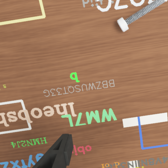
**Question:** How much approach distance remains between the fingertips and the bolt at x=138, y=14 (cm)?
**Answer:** about 12.4 cm

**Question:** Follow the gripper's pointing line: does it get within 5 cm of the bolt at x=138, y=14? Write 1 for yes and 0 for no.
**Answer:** 0

